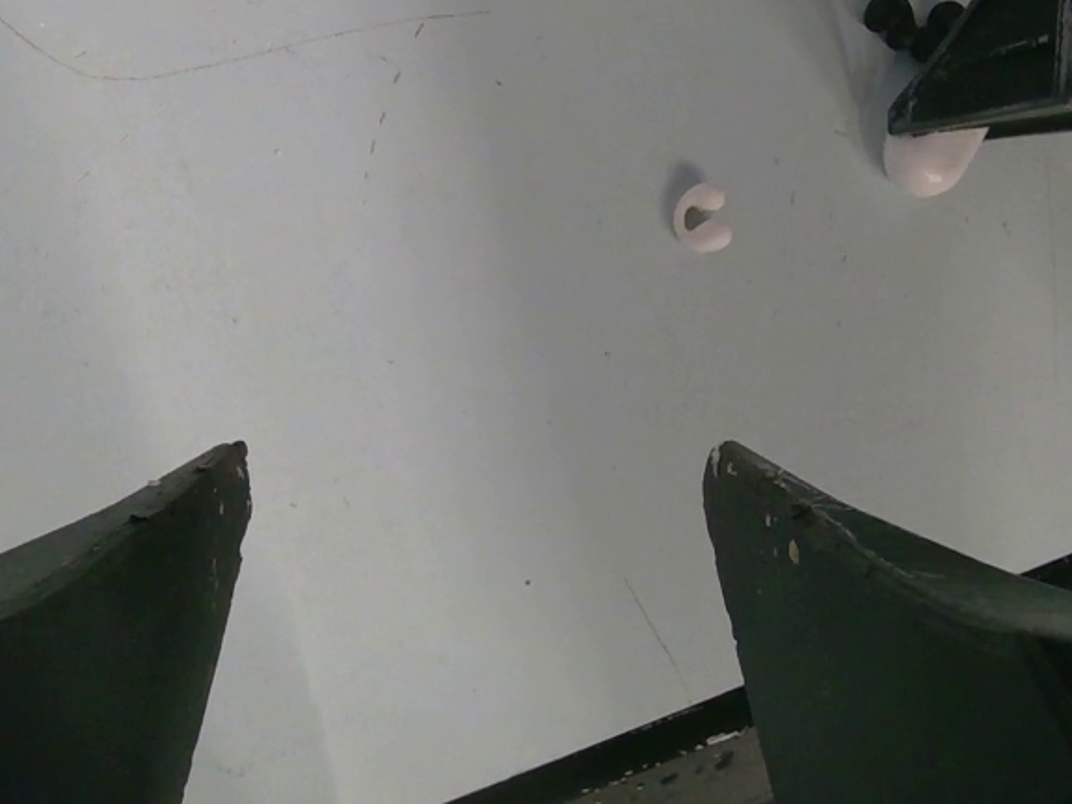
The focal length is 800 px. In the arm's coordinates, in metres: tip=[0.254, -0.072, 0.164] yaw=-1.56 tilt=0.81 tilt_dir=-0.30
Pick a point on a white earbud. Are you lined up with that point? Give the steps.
White earbud: at (704, 237)
Going straight down, the gripper lands at: (351, 366)
Error right in the picture ≈ 0.148 m
Error up in the picture ≈ 0.048 m
Picture right, in the arm's axes = (cos(yaw), sin(yaw)) = (cos(-1.56), sin(-1.56)) = (0.011, -1.000)
Picture up, in the arm's axes = (-sin(yaw), cos(yaw)) = (1.000, 0.011)
Move = error right · picture right + error up · picture up = 0.148 · (0.011, -1.000) + 0.048 · (1.000, 0.011) = (0.050, -0.147) m
Target = tip + move = (0.254, -0.072) + (0.050, -0.147) = (0.304, -0.219) m
Distance to move = √(0.050² + (-0.147)²) = 0.155 m
Lined up (within 0.02 m)? 0.155 ≥ 0.02, so no
